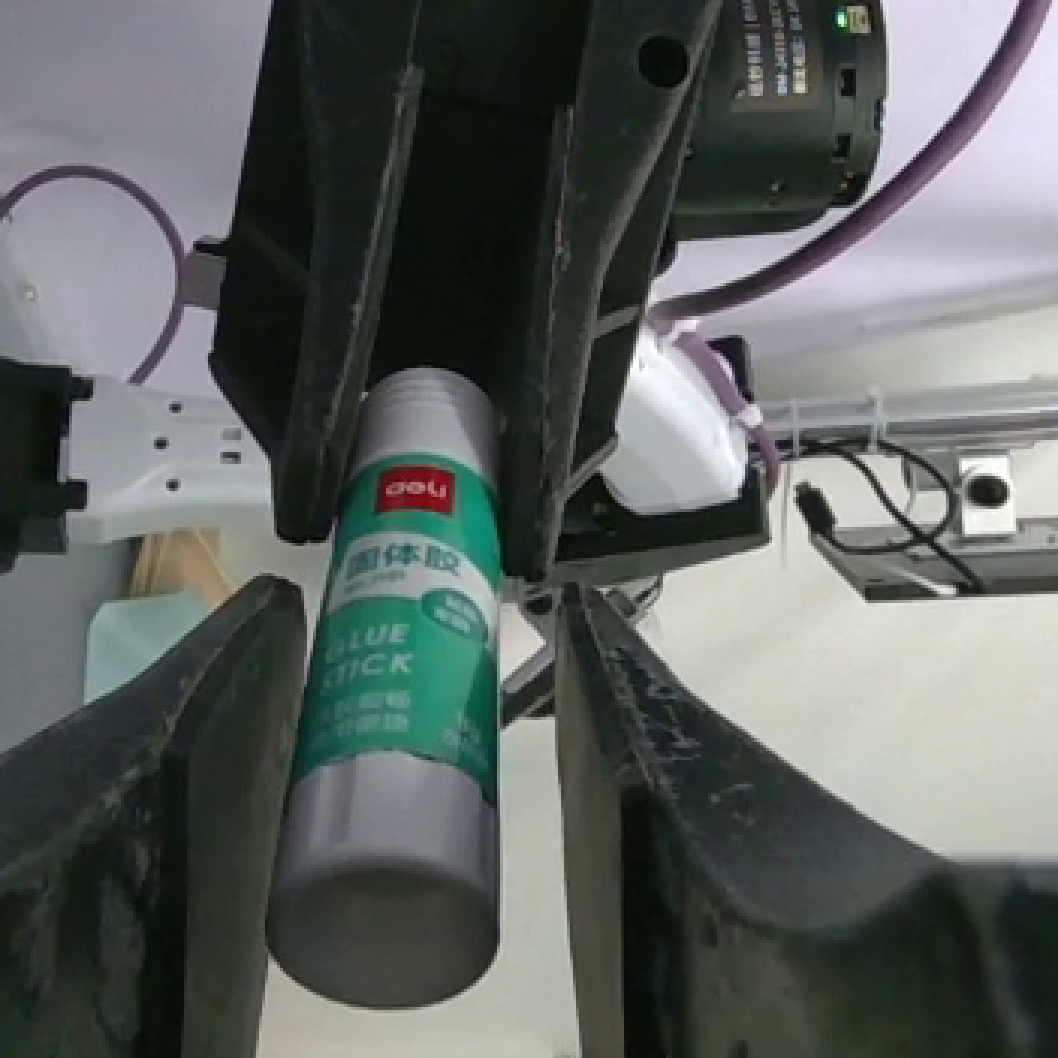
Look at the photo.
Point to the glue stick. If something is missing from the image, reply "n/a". (x=399, y=712)
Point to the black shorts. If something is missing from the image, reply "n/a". n/a
